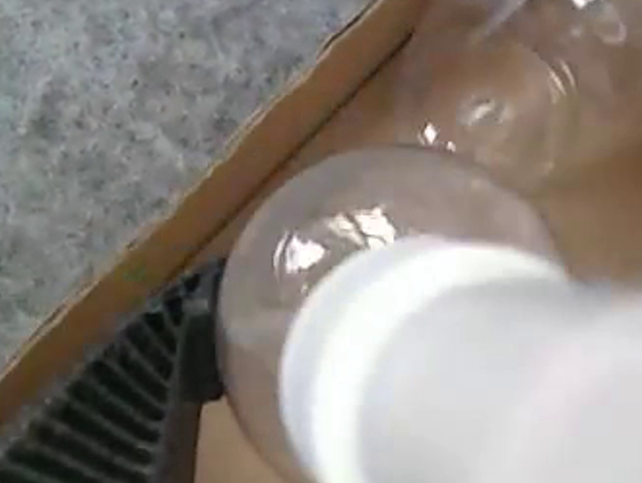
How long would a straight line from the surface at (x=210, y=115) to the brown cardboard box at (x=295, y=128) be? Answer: around 2.9 cm
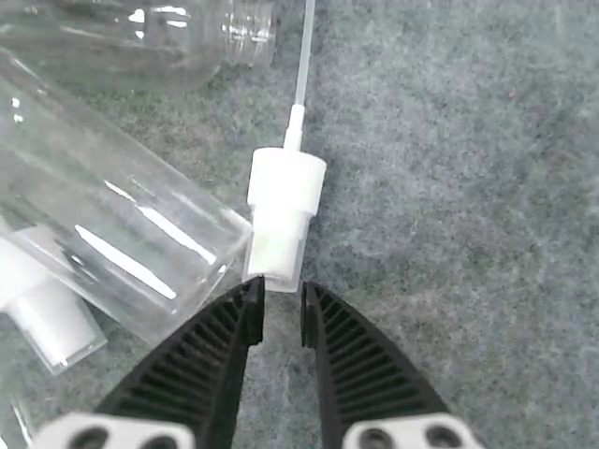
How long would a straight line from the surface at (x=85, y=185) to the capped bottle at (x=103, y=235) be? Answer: around 1.9 cm
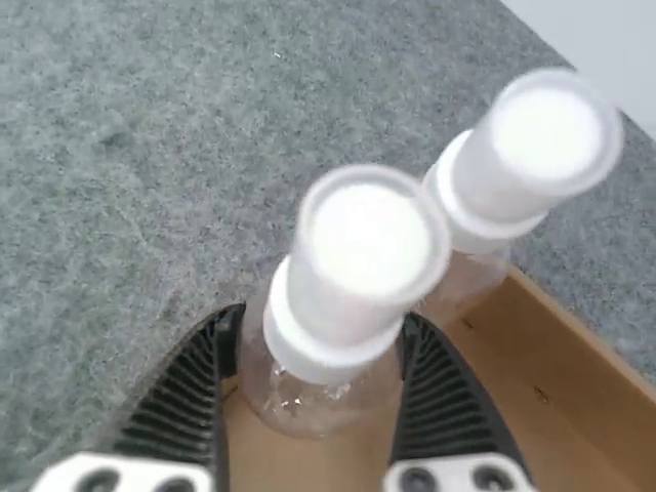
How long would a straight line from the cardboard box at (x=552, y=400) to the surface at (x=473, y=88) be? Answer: around 17.6 cm
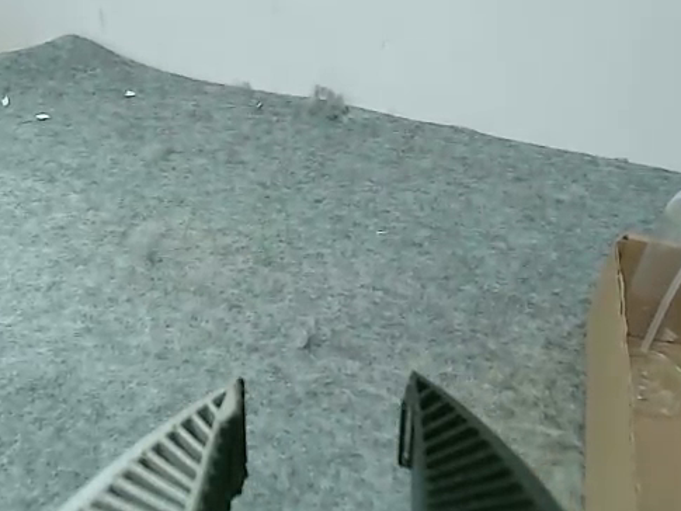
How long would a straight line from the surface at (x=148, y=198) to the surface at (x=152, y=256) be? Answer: around 5.9 cm
